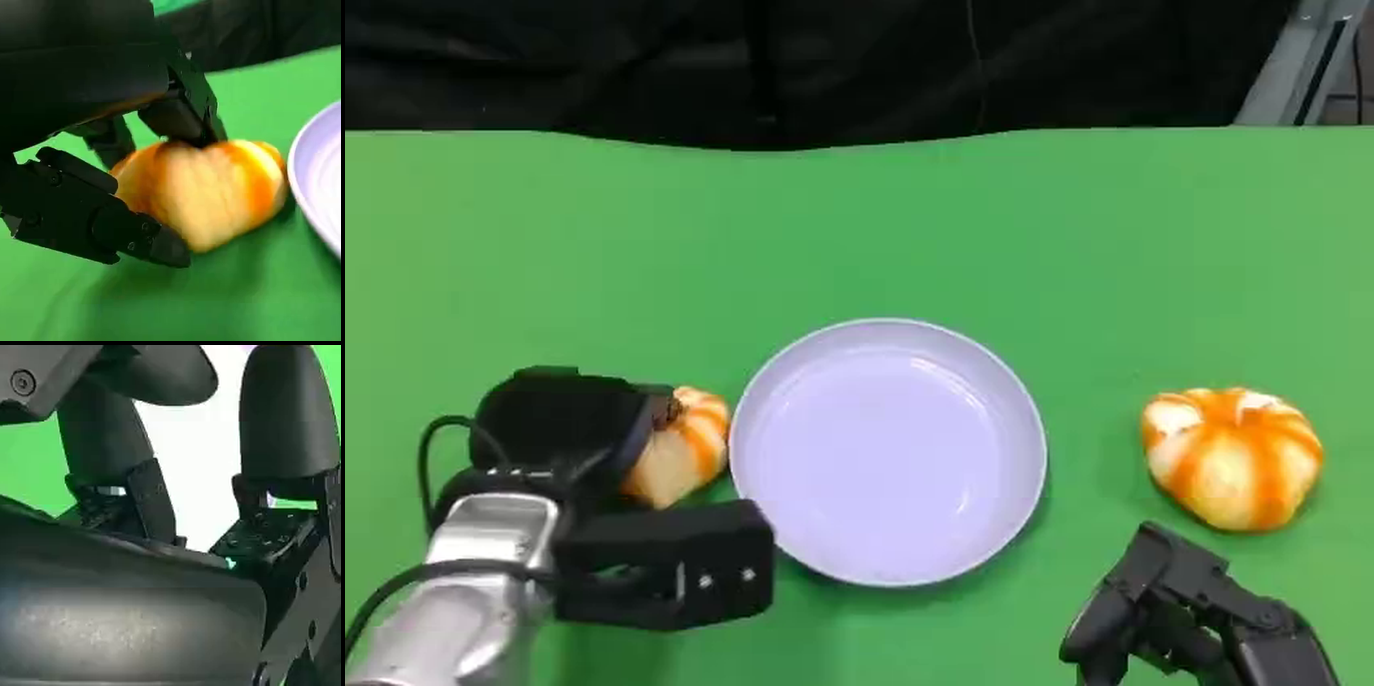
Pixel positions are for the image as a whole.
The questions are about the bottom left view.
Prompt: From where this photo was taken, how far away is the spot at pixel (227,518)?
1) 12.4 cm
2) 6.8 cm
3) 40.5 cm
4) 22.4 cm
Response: 3)

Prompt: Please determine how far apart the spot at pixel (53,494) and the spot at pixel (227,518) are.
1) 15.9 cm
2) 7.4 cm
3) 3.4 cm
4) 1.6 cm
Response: 1)

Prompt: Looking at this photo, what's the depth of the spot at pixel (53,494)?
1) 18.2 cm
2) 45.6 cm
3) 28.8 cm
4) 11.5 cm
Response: 3)

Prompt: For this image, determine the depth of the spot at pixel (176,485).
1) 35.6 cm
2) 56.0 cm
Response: 1)

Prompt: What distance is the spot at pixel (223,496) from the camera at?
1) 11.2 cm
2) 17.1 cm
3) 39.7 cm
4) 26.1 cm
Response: 3)

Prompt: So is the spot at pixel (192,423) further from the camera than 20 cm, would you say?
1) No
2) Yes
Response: 2)

